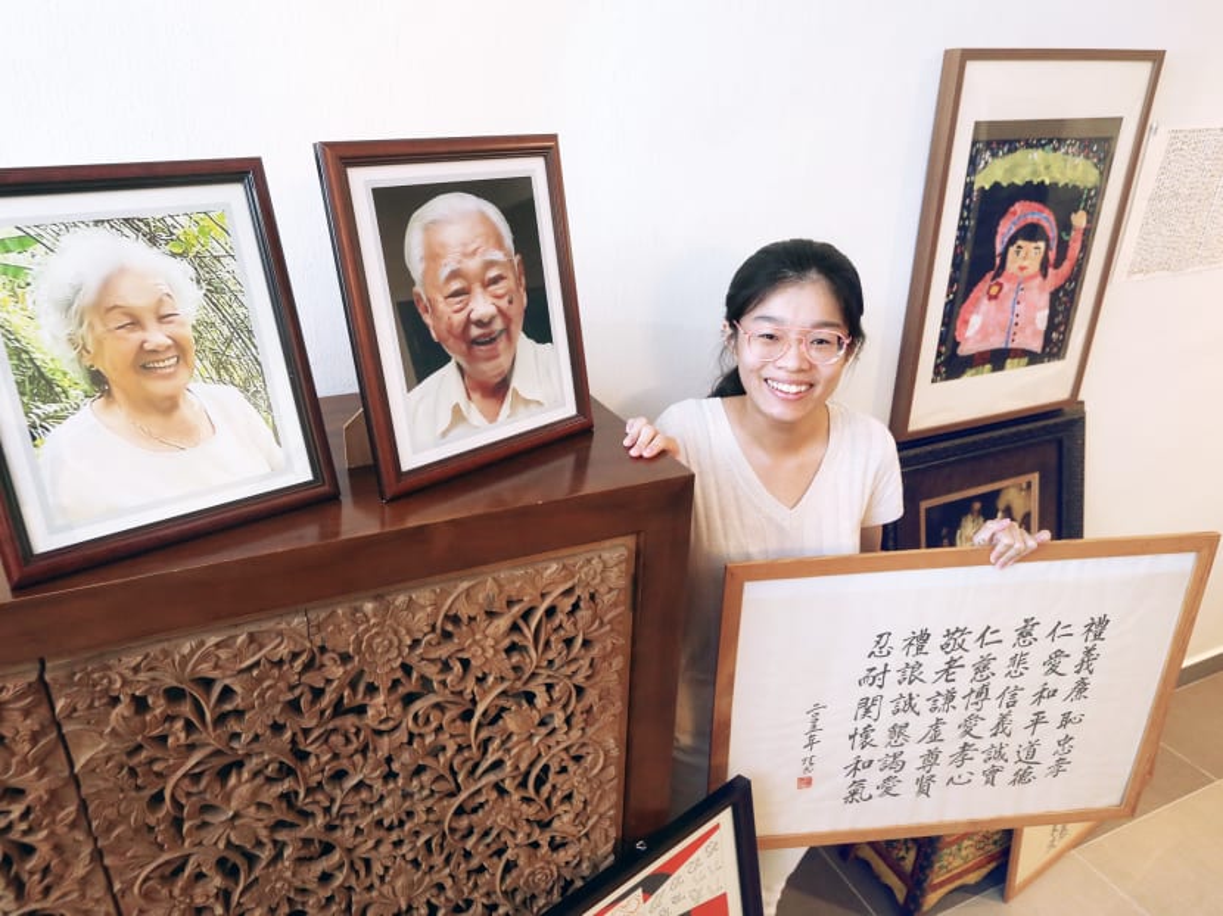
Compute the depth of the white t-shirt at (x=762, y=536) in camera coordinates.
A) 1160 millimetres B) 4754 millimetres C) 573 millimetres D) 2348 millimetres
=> A) 1160 millimetres
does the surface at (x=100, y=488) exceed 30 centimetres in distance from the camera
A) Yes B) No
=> A) Yes
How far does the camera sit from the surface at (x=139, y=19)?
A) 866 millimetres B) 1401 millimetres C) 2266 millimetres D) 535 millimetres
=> A) 866 millimetres
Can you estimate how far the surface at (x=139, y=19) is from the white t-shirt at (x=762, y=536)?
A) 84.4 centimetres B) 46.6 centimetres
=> A) 84.4 centimetres
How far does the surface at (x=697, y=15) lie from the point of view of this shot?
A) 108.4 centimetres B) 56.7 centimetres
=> A) 108.4 centimetres
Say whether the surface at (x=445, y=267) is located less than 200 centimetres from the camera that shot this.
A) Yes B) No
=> A) Yes
